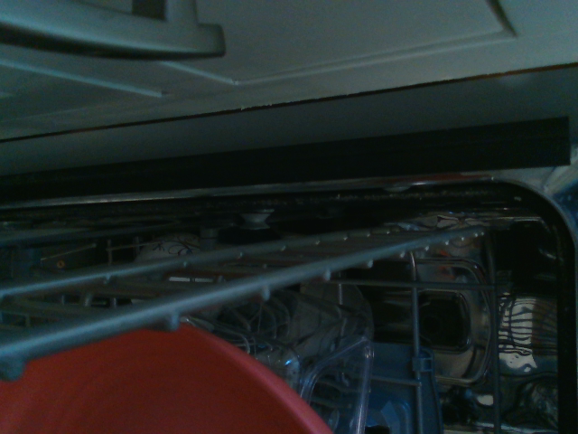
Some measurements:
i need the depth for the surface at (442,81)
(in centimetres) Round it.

That's 29 centimetres.

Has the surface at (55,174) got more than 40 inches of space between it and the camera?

No.

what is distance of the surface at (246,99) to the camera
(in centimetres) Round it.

Somewhere near 31 centimetres.

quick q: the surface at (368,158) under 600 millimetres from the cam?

Yes.

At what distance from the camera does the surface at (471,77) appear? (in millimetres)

281 millimetres.

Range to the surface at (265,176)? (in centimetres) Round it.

About 38 centimetres.

